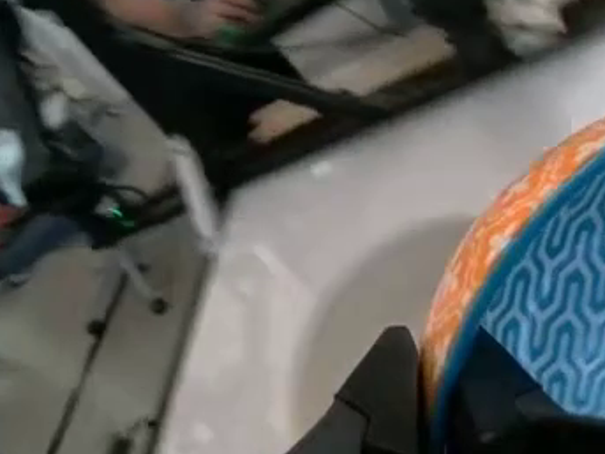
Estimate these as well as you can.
Next: the spot at pixel (575, 156) or the spot at pixel (450, 172), which is closer to the camera? spot at pixel (575, 156)
Tell me if the spot at pixel (97, 234) is nearer to the camera than 50 in. Yes.
Now find how far the spot at pixel (97, 234) is from the spot at pixel (113, 331). (in inches) Digits only. 67.3
From the camera, how far is the spot at pixel (586, 281) (inches)? Digits only. 4.5
